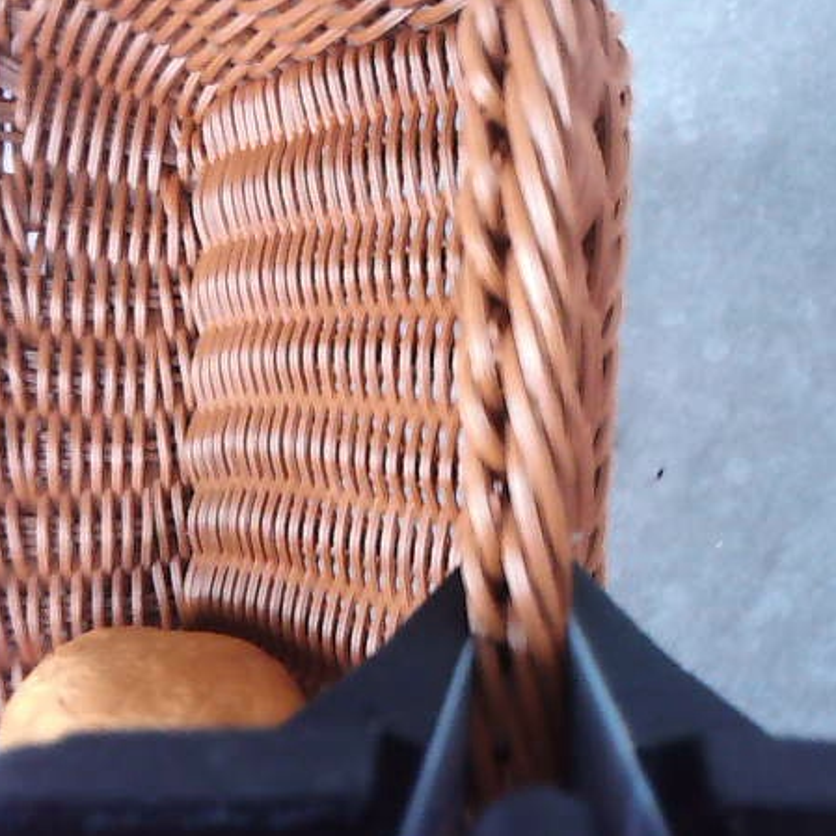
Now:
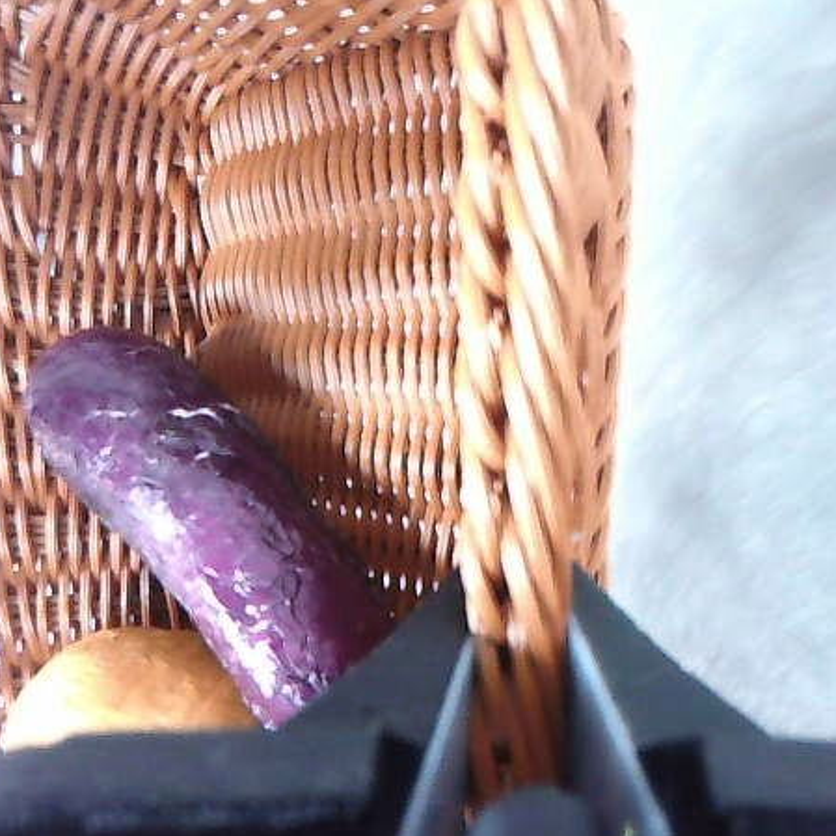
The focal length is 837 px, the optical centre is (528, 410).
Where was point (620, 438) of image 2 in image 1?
hidden
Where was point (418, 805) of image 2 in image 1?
on the gripper
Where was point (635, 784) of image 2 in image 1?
on the gripper
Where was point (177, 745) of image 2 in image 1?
on the gripper
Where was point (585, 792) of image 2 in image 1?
on the gripper
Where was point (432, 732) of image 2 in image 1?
on the gripper
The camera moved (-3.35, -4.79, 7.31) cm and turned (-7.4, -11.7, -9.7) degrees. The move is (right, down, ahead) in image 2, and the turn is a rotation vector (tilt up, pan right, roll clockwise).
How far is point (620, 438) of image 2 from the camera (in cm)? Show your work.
In image 1: hidden, so can't triangulate
Depth ~ 36.0 cm
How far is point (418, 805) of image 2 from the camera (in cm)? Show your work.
In image 1: it moves with the camera, so can't triangulate
Depth ~ 7.3 cm
